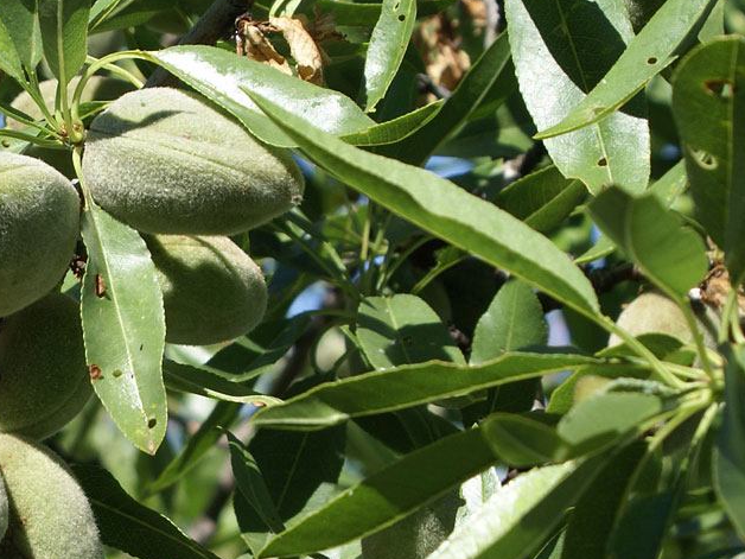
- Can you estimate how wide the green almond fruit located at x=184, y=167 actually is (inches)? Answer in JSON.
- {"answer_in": 1.0}
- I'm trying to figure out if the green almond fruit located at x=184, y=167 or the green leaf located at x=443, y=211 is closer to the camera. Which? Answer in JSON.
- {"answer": "green leaf"}
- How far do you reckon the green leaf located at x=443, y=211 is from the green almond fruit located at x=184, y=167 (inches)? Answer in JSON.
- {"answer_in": 2.9}
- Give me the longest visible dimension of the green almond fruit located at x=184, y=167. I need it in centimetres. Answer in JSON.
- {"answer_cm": 4.2}
